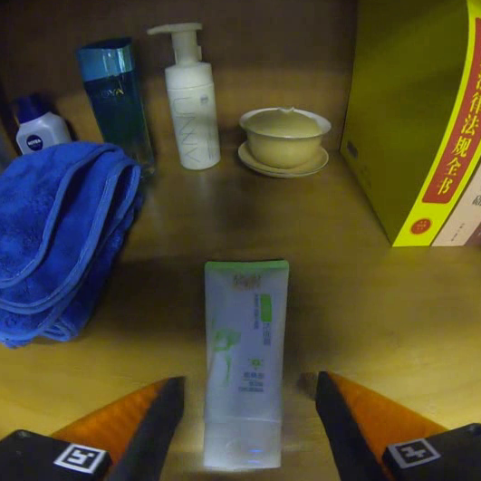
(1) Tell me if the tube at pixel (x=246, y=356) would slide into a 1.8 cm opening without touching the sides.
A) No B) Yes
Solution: A) No
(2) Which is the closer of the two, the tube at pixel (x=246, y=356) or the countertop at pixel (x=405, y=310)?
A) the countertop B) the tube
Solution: B) the tube
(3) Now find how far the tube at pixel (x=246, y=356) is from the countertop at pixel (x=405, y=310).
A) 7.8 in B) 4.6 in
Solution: B) 4.6 in
